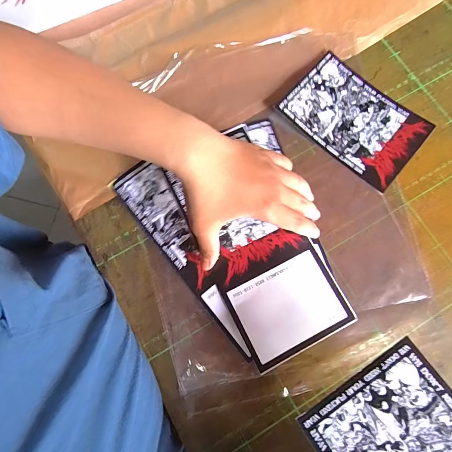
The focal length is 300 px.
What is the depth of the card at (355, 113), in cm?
33.1
